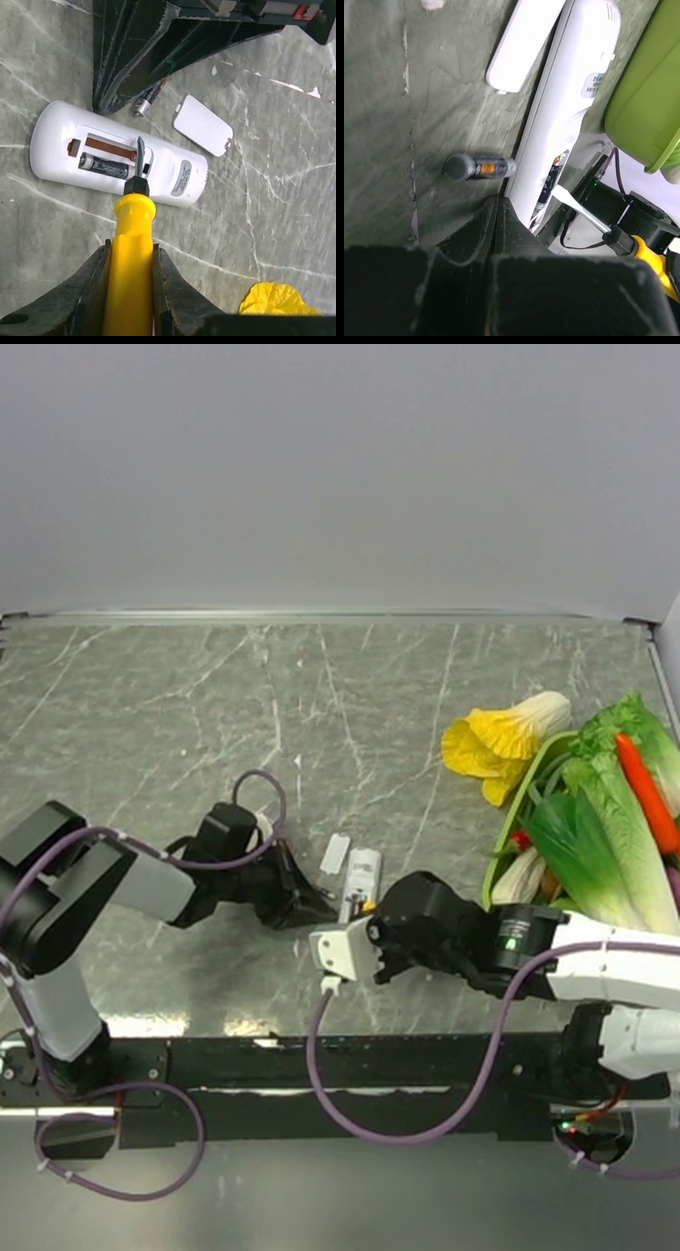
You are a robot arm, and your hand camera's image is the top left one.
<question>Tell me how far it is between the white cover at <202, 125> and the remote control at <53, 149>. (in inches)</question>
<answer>5.2 in.</answer>
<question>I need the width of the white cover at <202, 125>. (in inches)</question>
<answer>1.1 in.</answer>
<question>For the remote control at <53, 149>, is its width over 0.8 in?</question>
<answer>Yes.</answer>
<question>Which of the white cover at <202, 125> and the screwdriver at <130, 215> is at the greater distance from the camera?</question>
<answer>The white cover.</answer>
